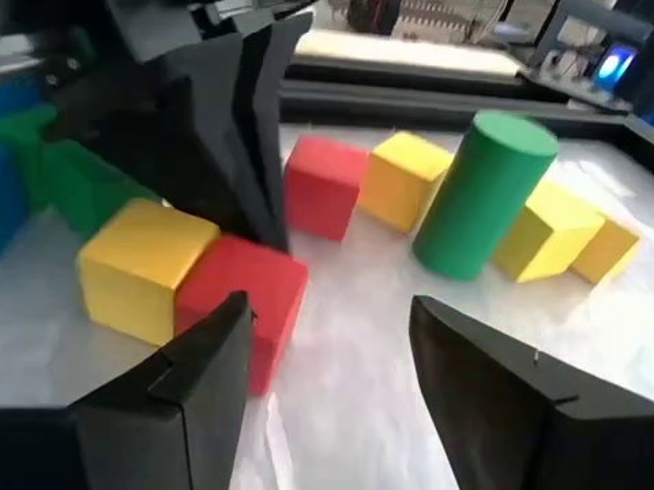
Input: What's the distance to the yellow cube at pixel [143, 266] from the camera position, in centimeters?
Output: The camera is 11.6cm from the yellow cube at pixel [143, 266].
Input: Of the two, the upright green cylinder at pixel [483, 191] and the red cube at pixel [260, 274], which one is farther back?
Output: The upright green cylinder is further.
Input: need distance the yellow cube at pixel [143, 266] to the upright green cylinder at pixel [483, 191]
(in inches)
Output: approx 4.7in
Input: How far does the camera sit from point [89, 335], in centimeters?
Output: Roughly 12.6cm from the viewpoint.
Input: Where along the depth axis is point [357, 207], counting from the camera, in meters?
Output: Estimated at 0.209m.
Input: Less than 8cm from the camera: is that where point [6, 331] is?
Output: no
